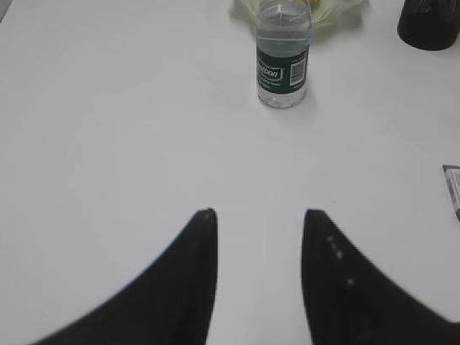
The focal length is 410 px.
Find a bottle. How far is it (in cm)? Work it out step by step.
Position in the image: (284, 13)
Endpoints: (256, 27), (310, 27)
Size in pixels = 310 - 256 = 54 px
True size ~ 5.4 cm
Depth = focal length * true size / size in pixels = 410 * 5.4 / 54 = 41.0 cm
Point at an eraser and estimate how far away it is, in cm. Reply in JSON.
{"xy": [455, 177], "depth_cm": 40.4}
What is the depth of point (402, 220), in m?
0.384
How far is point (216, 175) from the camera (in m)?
0.422
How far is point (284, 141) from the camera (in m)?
0.450
